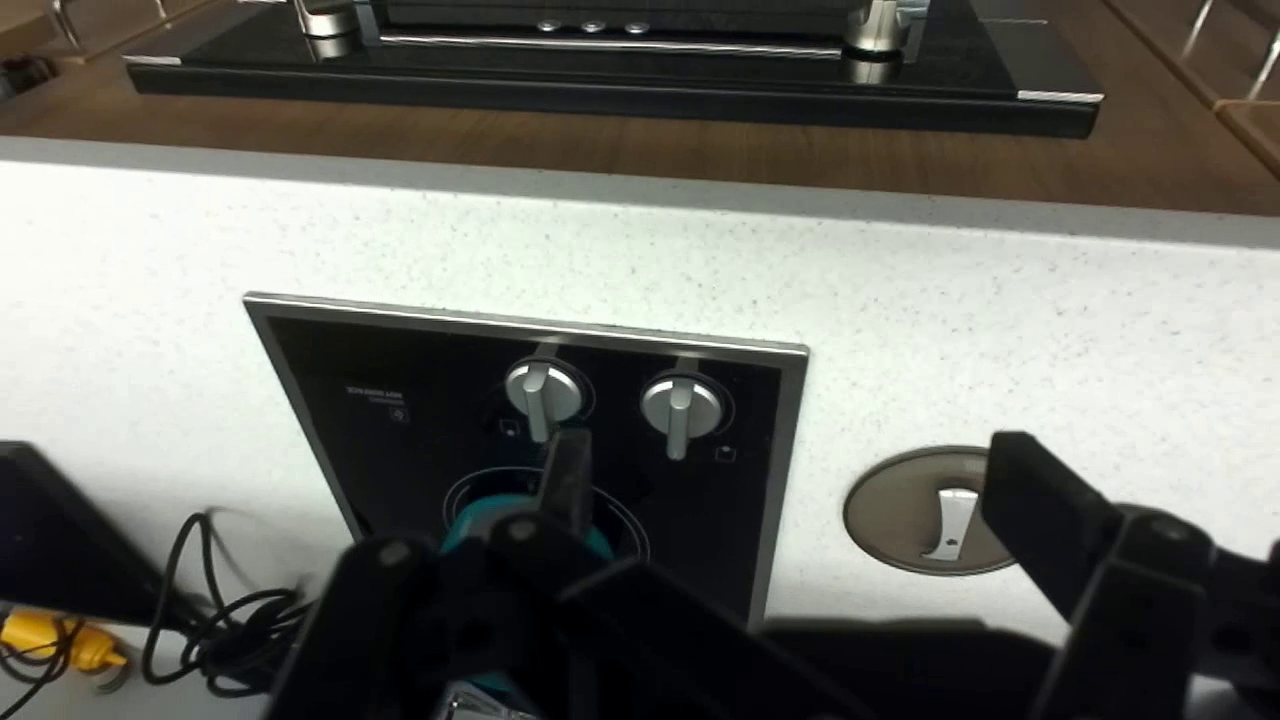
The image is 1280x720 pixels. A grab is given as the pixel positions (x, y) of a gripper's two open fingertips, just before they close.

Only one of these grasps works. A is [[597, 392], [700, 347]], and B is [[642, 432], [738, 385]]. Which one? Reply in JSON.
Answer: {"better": "B", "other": "misses"}

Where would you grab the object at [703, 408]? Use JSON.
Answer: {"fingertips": [[635, 425], [735, 382]]}

